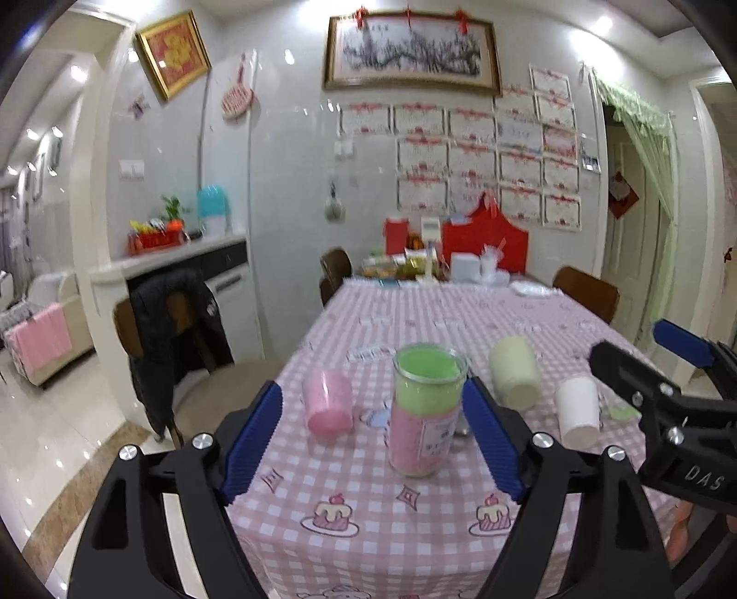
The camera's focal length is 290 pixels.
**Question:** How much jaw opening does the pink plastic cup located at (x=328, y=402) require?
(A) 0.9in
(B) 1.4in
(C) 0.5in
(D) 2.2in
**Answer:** D

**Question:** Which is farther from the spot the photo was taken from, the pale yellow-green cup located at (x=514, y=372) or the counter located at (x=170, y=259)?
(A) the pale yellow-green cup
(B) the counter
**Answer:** B

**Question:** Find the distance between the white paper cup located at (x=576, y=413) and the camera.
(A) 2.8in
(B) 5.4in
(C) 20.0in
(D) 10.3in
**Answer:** D

